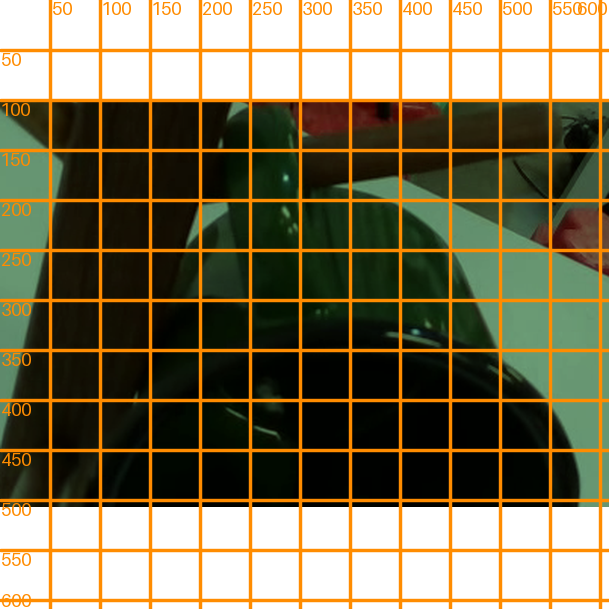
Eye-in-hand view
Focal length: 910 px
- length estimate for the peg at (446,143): 5 cm.
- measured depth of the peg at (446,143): 16 cm.
